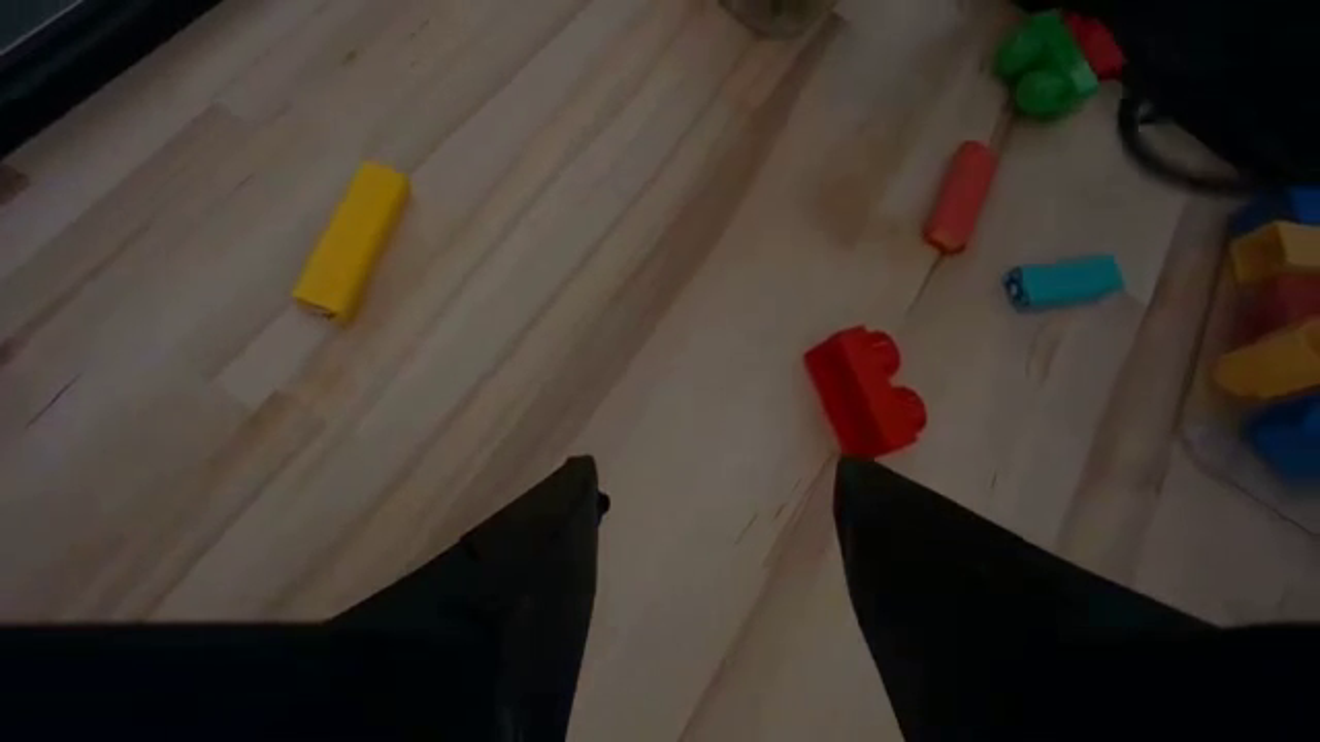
Query: Do you know how wide the long yellow block located at column 333, row 285 is?
a. 24 millimeters b. 49 millimeters c. 101 millimeters d. 12 millimeters
Result: a
